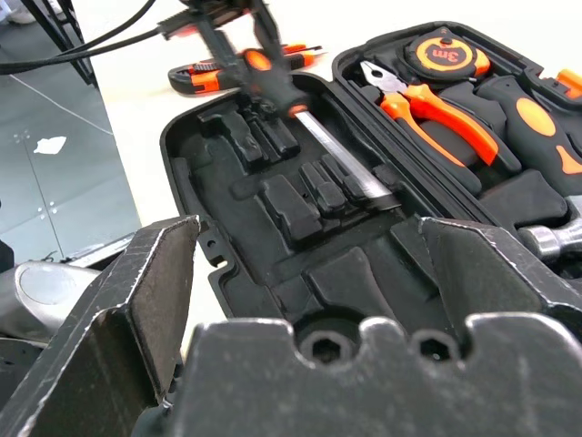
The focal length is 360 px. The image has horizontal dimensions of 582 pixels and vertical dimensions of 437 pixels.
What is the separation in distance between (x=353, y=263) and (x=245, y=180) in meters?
0.102

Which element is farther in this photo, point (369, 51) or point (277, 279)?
point (369, 51)

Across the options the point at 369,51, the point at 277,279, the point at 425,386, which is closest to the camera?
the point at 425,386

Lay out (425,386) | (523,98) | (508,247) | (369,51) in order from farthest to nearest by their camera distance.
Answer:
(369,51)
(523,98)
(508,247)
(425,386)

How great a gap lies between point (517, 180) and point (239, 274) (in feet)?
0.600

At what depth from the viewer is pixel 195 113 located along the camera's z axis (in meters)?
0.275

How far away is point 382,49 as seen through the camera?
1.014 ft

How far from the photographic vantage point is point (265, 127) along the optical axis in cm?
27.8

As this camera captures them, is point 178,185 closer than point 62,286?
Yes

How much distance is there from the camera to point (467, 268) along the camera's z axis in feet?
0.255

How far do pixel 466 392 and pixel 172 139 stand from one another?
262 millimetres

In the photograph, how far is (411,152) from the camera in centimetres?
24.2

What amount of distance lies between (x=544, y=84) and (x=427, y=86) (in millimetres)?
81

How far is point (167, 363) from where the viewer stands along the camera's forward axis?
7.0cm

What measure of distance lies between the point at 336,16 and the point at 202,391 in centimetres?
42.8

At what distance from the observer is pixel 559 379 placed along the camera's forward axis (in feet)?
0.140

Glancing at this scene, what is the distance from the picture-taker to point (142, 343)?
0.061 meters

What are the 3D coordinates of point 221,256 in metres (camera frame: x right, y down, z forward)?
(-0.039, 0.023, 0.213)

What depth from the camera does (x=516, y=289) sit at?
62mm

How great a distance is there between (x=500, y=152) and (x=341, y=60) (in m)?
0.145

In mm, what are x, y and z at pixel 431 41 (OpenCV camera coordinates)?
(124, -151, 306)

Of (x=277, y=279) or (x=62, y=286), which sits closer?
(x=277, y=279)

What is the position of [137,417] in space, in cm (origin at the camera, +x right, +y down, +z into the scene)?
(-2.6, 3.5, 6.2)
